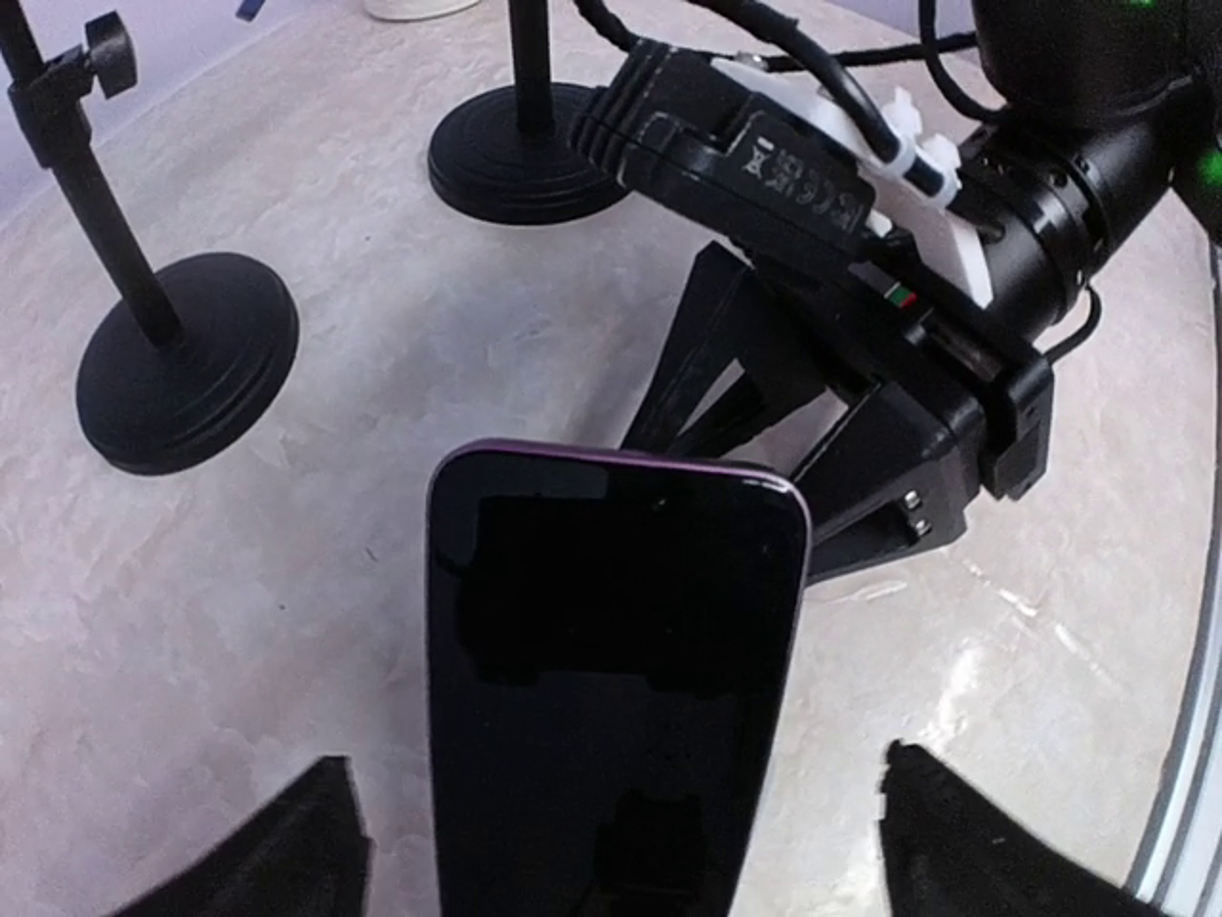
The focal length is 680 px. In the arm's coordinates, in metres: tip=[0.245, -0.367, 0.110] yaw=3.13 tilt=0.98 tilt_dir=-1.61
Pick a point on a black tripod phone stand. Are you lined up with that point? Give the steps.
Black tripod phone stand: pixel (188, 362)
Where the gripper would land if lowered straight down: (614, 799)
Offset right in the image ~ -0.169 m
Offset up in the image ~ 0.153 m
Image right, in the arm's axes = (cos(yaw), sin(yaw)) = (cos(3.13), sin(3.13)) = (-1.000, 0.012)
Image up, in the arm's axes = (-sin(yaw), cos(yaw)) = (-0.012, -1.000)
Move = offset right * image right + offset up * image up = -0.169 * (-1.000, 0.012) + 0.153 * (-0.012, -1.000) = (0.167, -0.155) m
New position = tip + move = (0.245, -0.367) + (0.167, -0.155) = (0.412, -0.522) m
Length of the move = sqrt(0.167**2 + (-0.155)**2) = 0.228 m
Lined up (within 0.02 m)? 0.228 >= 0.02, so no
